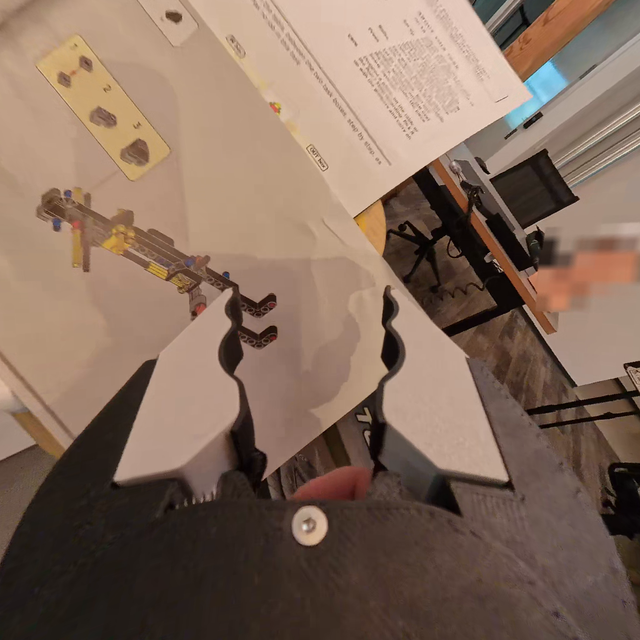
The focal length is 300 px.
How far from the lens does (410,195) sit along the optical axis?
10.781ft

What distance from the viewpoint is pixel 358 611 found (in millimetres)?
41

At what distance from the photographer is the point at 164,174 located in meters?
0.153

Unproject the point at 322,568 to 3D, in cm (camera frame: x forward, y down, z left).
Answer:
(4.5, 3.7, 0.0)

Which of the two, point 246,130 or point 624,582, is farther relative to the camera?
point 246,130

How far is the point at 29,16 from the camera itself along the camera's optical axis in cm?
14.3

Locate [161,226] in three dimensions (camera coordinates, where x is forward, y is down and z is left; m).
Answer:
(0.154, -0.049, 0.083)

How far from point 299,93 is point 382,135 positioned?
5.3 centimetres

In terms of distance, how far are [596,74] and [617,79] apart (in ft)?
0.496

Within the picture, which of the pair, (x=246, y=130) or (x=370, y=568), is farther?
(x=246, y=130)

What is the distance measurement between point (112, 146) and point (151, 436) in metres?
0.157

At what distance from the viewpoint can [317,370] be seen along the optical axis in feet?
0.541

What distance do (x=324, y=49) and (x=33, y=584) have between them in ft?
0.791

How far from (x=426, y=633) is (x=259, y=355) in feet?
0.433

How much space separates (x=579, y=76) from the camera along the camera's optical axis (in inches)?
104.50

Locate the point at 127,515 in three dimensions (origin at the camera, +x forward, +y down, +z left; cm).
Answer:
(5.3, 3.5, 3.5)

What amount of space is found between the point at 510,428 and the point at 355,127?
172 millimetres

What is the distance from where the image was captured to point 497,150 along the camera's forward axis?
3.092m

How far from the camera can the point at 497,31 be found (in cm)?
299.7

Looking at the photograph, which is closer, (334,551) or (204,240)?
(334,551)

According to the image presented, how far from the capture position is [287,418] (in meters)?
0.164
